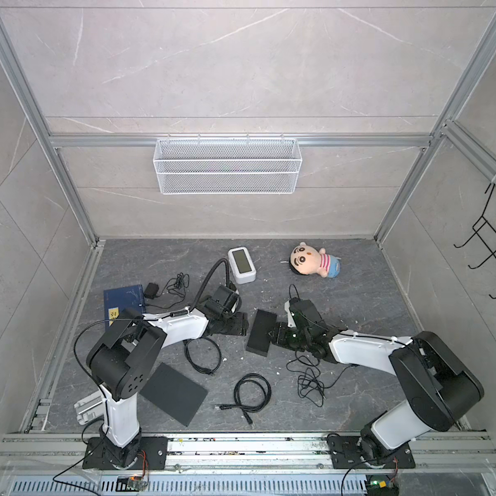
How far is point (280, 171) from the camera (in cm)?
90.4
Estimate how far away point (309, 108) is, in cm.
87.8
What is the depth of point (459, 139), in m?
0.841
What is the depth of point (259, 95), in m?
0.851
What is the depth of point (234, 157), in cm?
100.3
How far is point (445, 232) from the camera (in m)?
0.932
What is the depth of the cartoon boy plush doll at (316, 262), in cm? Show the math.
Actual size ≈ 18.1 cm
Opposite edges: (290, 254), (341, 269)
Apparent size = sqrt((341 - 290)^2 + (269 - 254)^2) = 53 px
Focal length ≈ 300 px
Distance = focal length * actual size / apparent size = 300 * 18.1 / 53 = 102.5 cm
